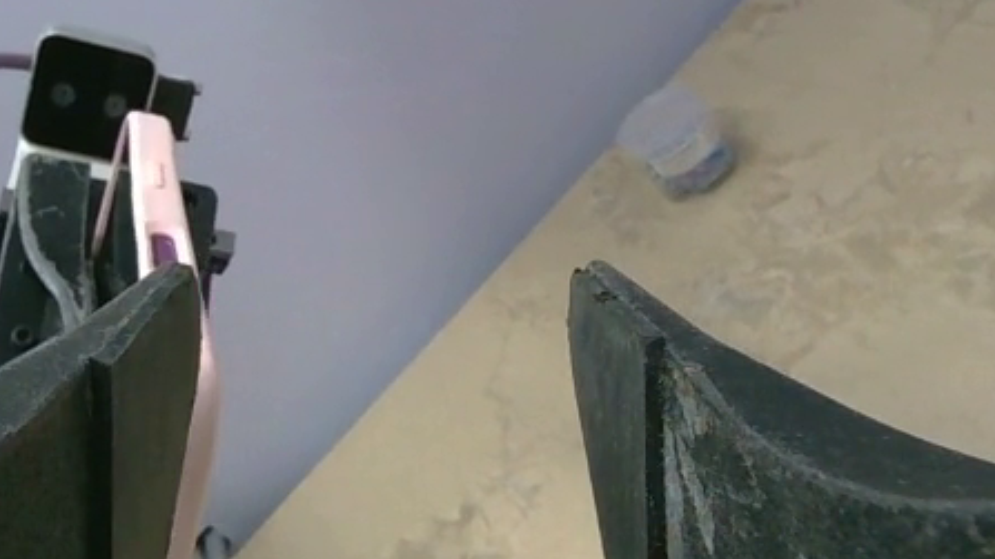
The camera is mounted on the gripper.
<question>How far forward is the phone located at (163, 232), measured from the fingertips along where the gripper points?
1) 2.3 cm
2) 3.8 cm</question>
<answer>2</answer>
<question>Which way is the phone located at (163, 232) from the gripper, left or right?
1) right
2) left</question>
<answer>2</answer>
